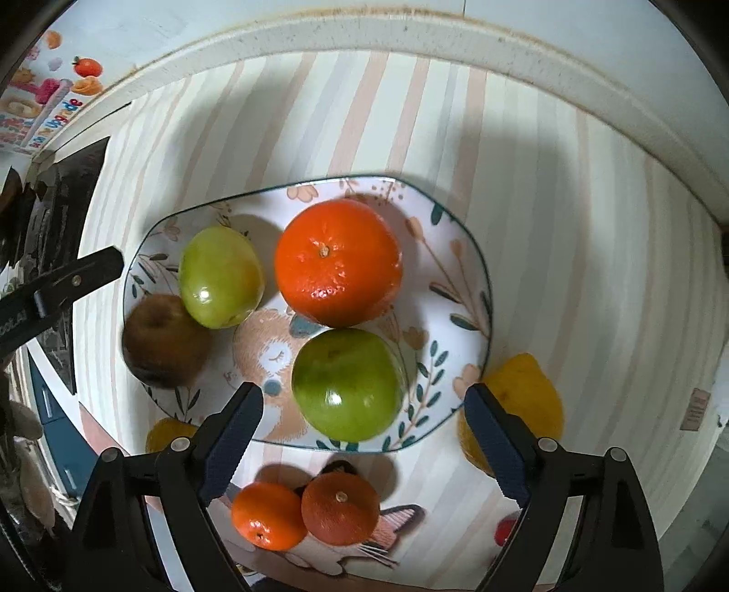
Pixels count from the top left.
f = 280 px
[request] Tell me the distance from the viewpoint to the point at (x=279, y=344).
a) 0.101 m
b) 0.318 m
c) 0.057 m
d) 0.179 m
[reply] d
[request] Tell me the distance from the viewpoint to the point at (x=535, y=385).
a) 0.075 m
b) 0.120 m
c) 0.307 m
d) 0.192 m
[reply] b
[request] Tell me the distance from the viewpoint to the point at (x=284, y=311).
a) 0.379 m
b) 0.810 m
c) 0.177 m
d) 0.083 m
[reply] c
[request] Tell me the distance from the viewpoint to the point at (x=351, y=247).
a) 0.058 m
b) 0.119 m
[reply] b
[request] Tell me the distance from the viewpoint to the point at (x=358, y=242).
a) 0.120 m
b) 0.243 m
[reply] a
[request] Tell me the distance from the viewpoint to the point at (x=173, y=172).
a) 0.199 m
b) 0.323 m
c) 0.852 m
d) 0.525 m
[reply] a
